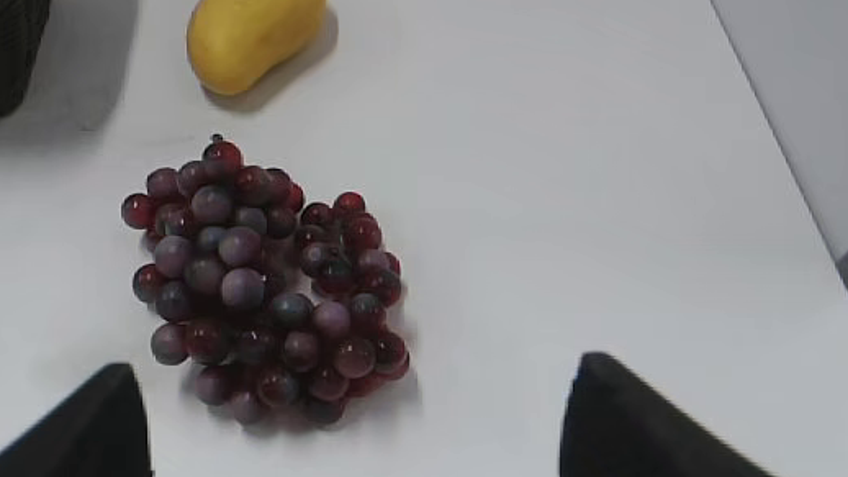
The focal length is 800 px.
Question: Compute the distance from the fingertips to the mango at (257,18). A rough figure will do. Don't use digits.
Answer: thirty-seven centimetres

